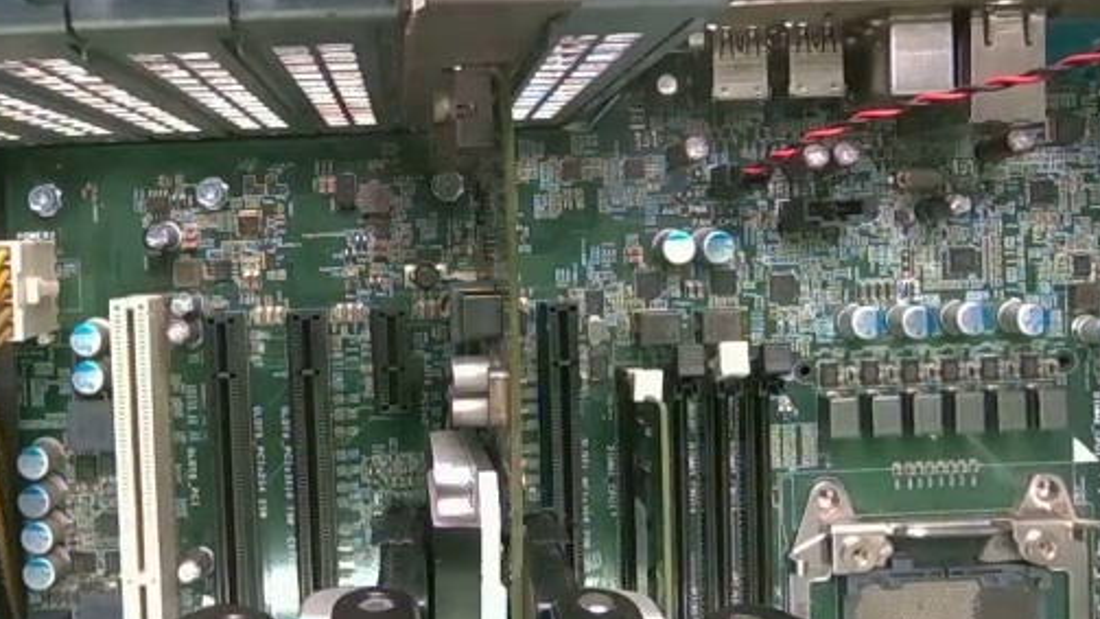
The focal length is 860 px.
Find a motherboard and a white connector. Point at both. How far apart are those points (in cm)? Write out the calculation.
Motherboard: pixel (814, 386), depth ≈ 21.5 cm
White connector: pixel (141, 359), depth ≈ 20.3 cm
Gap in the image plane ≈ 16.5 cm
Depth gap = 21.5 − 20.3 = 1.2 cm
Total distance = √(gap in the image plane² + depth gap²) = √(16.5² + 1.2²) = 16.5 cm
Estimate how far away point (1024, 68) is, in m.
0.187
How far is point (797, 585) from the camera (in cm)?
21.4
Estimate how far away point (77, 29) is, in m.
0.107
